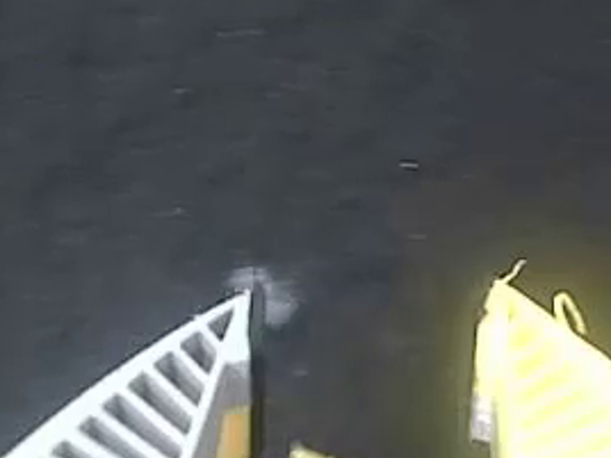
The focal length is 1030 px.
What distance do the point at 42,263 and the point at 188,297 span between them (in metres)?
0.025

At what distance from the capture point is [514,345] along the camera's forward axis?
125mm

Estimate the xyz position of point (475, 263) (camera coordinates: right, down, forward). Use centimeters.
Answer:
(2.9, 0.6, 17.4)

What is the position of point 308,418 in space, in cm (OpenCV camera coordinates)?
(0.1, 3.0, 16.5)

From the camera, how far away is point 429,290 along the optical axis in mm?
173

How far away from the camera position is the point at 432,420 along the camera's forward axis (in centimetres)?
16.5

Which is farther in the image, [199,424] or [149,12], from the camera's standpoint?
[149,12]

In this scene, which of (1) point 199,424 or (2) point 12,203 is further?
(2) point 12,203

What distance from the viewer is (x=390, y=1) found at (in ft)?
0.633

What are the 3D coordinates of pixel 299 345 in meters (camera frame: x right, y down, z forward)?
(-0.001, 0.019, 0.169)

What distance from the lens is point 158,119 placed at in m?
0.185

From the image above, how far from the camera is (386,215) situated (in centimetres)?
17.8

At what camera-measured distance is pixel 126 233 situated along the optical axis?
0.582 ft

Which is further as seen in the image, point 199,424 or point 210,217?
point 210,217

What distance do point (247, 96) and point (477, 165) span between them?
1.70 inches

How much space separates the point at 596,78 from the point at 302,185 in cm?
5.8

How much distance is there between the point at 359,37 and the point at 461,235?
0.140 feet

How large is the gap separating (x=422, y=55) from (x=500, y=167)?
26mm

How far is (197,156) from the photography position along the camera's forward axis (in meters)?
0.182

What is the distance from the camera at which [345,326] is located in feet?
0.559
